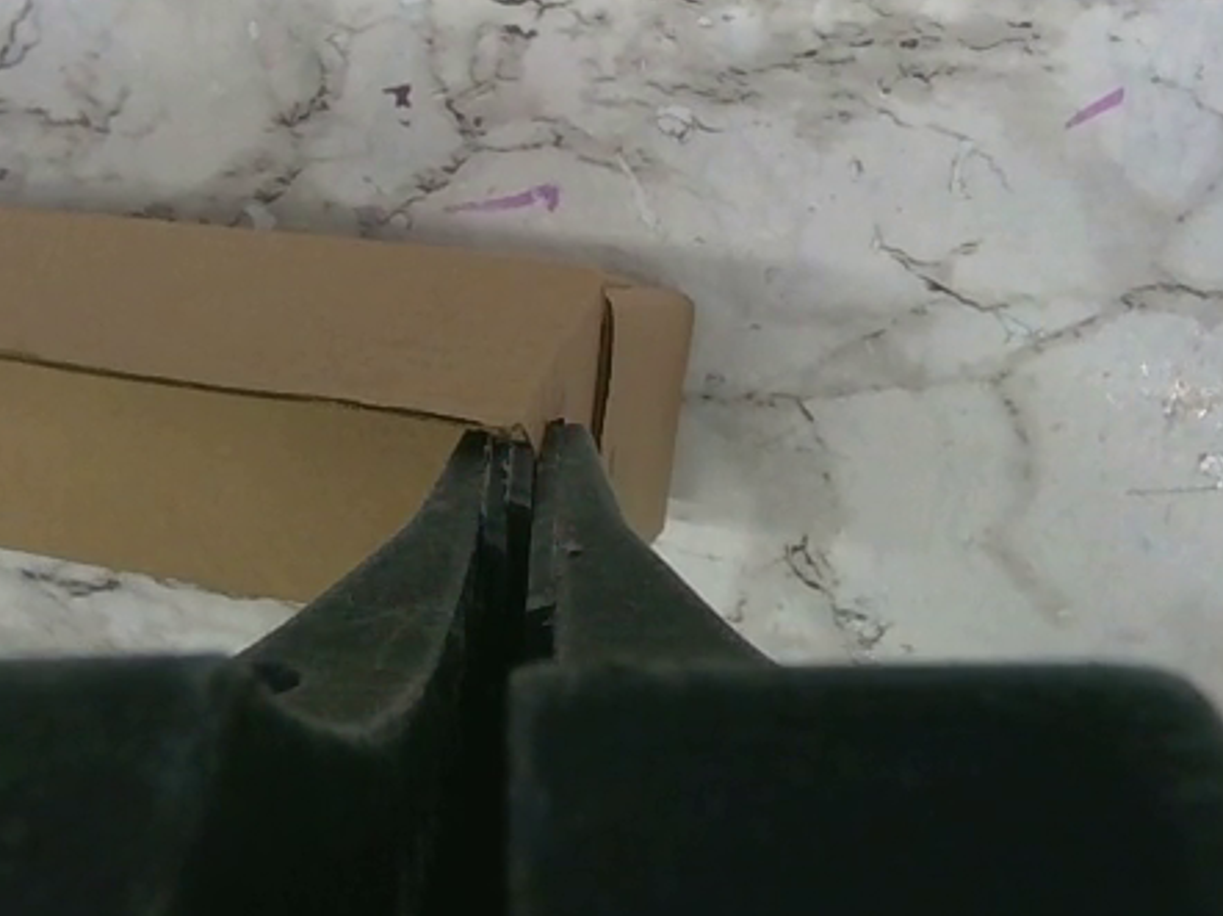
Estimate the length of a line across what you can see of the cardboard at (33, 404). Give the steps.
Actual span ≈ 5.5 cm
Edges: (20, 550), (52, 214)
Span in pixels = sqrt((52 - 20)^2 + (550 - 214)^2) = 338 px
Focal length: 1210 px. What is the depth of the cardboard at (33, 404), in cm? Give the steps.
Depth = focal length * actual span / span in pixels = 1210 * 5.5 / 338 = 19.7 cm
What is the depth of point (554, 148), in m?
0.26
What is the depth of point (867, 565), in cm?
26.3
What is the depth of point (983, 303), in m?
0.24
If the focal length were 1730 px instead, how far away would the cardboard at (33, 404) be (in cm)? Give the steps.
Depth = focal length * actual span / span in pixels = 1730 * 5.5 / 338 = 28.2 cm
